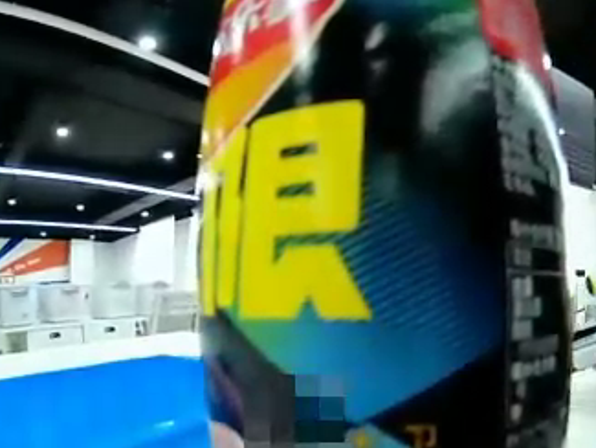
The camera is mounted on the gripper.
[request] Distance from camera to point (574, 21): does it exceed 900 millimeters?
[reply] yep
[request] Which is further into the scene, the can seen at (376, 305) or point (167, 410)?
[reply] point (167, 410)
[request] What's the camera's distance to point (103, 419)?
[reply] 24 centimeters
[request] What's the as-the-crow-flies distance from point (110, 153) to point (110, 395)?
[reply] 512 centimeters
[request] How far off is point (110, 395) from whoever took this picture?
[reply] 25 centimeters
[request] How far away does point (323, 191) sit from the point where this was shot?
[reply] 4 centimeters
